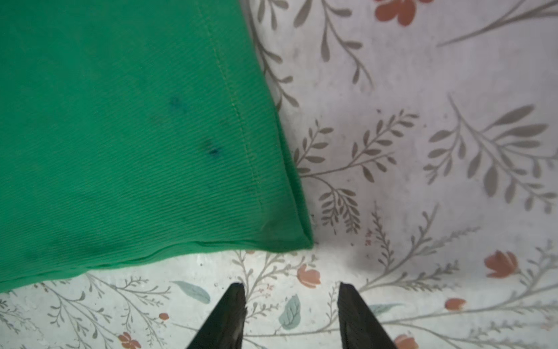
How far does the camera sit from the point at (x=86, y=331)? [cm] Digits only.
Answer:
18.8
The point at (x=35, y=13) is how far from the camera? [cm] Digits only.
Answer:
10.7
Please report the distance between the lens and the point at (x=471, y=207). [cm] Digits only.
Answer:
8.5
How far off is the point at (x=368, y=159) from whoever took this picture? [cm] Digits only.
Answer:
9.1
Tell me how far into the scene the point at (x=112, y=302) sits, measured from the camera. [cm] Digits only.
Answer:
16.8
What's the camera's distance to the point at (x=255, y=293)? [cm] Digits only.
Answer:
12.9
